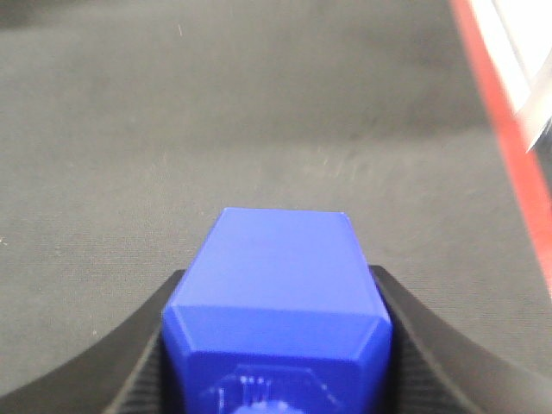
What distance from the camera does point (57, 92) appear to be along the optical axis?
0.665 meters

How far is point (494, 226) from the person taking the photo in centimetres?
47.8

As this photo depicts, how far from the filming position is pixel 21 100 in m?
0.659

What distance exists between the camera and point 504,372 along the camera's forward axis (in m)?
0.073

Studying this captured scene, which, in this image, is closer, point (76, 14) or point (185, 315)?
point (185, 315)

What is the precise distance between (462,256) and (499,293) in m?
0.050

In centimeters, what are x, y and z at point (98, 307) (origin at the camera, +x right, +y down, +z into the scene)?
(-18.6, 12.2, 45.3)

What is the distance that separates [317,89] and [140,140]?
10.45 inches

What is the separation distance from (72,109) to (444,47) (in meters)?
0.574

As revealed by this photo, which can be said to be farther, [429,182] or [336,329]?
[429,182]

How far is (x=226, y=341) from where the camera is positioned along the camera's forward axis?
0.270 ft

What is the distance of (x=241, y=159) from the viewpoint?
563 millimetres

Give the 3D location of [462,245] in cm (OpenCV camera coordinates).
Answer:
(20.4, 5.8, 46.7)

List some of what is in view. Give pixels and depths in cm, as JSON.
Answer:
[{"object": "blue plastic bin", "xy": [278, 294], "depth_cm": 9.4}]

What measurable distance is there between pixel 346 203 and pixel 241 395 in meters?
0.439

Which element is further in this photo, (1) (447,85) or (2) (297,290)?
(1) (447,85)

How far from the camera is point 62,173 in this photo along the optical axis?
56.6 cm

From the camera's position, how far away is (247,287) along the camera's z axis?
0.316 feet
